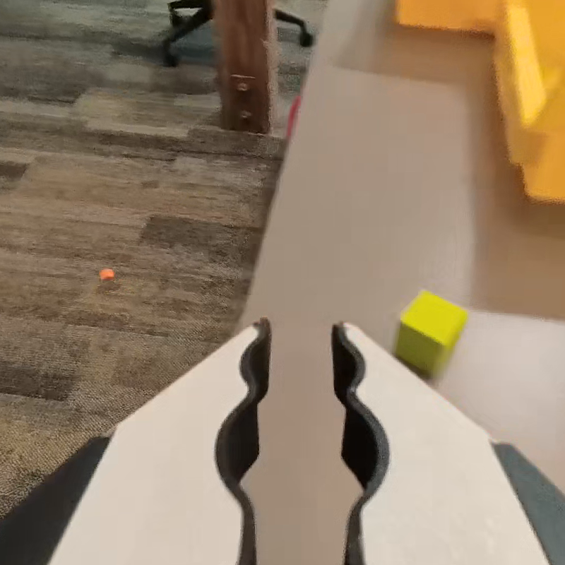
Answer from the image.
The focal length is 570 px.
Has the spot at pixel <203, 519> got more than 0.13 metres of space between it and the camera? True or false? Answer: false
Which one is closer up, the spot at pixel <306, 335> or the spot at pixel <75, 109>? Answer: spot at pixel <306, 335>
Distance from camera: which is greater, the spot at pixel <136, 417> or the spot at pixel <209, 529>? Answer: spot at pixel <136, 417>
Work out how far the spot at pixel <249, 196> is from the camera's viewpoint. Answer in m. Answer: 2.040
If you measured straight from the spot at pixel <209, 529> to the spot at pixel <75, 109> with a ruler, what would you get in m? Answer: 2.594
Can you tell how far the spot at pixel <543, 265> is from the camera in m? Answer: 0.336
